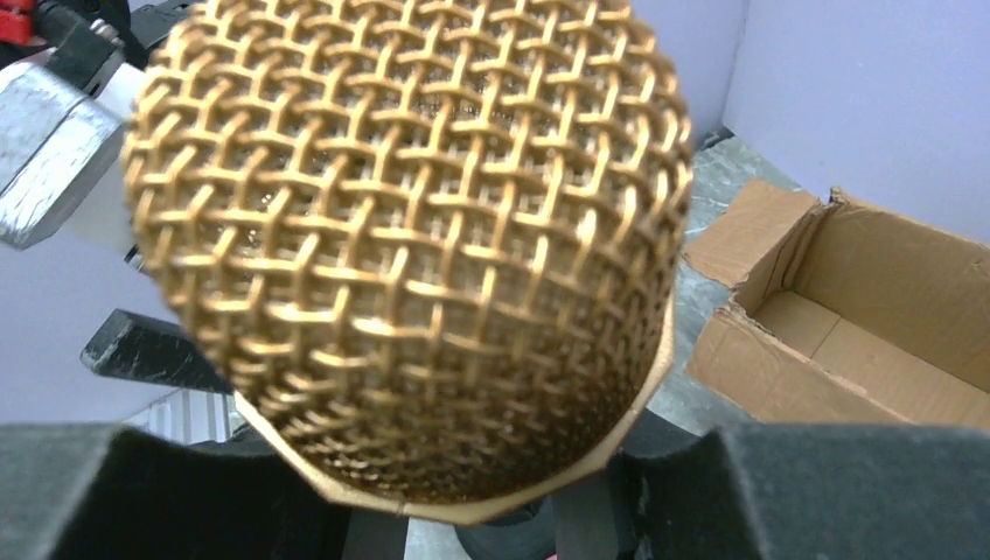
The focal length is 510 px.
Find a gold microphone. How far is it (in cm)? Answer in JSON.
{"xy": [406, 160], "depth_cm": 5.4}
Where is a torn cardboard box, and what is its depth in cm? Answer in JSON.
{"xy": [846, 337], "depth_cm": 46.7}
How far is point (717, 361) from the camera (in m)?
0.381
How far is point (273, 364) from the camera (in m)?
0.053
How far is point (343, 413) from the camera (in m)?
0.053
